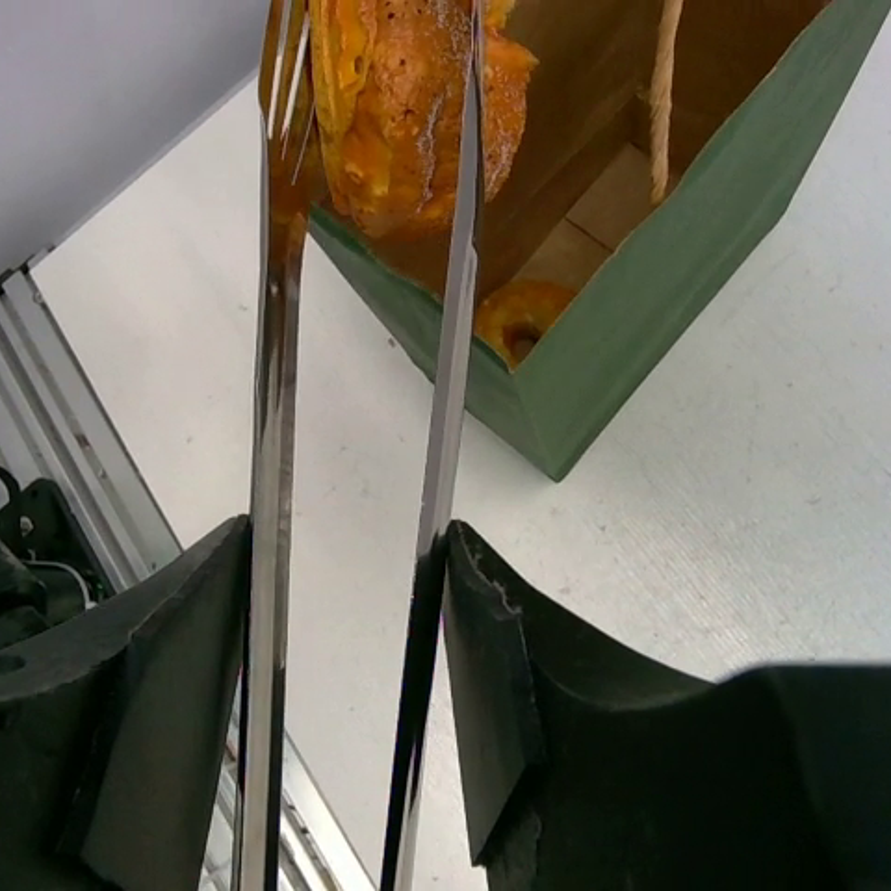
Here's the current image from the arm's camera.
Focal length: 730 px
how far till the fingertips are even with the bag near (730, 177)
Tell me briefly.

Estimated 164mm.

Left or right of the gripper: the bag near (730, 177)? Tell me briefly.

Right, judging by the image.

